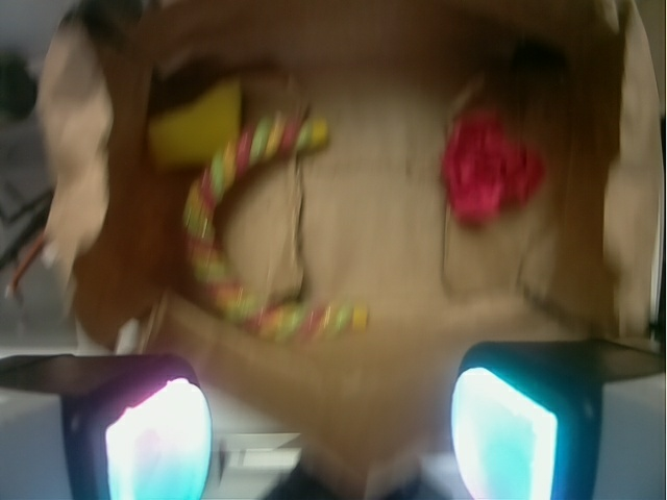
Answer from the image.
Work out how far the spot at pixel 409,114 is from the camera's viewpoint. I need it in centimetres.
~24.9cm
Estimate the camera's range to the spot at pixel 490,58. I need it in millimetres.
~231mm
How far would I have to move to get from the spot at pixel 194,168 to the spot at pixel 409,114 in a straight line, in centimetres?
~15.7cm
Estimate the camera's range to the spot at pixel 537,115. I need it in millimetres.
~224mm
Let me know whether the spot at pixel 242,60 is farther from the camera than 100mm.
Yes
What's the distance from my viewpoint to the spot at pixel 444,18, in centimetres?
~21.2cm
